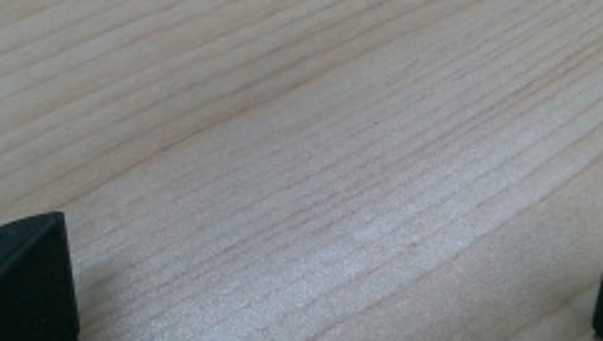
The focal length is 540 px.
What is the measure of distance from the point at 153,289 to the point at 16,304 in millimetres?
45

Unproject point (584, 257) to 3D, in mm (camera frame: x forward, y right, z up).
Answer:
(123, 64, -20)

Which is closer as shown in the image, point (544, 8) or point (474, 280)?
point (474, 280)

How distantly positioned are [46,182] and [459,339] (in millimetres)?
100

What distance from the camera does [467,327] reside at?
11.5 centimetres

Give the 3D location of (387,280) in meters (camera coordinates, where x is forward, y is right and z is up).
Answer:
(0.119, 0.019, -0.024)

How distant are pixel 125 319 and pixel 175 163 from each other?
0.04m

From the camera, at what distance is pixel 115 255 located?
0.12 m

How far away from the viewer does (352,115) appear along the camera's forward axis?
0.14m

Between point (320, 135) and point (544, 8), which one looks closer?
point (320, 135)

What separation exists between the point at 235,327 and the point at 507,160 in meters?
0.08

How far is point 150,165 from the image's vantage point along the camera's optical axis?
12.9 cm

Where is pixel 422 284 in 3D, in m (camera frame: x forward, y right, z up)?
(0.119, 0.026, -0.025)

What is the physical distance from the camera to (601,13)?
6.29 inches

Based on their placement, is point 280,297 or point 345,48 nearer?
point 280,297

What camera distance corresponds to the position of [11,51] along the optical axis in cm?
14.3

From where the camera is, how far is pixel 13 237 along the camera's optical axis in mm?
78

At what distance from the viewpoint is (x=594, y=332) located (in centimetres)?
11.5

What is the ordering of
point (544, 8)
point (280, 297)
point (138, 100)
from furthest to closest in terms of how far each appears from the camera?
point (544, 8), point (138, 100), point (280, 297)

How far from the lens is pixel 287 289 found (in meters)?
0.12

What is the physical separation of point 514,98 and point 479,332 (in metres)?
0.06

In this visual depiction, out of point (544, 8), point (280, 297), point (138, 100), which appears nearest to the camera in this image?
point (280, 297)

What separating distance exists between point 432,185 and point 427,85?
0.096 feet
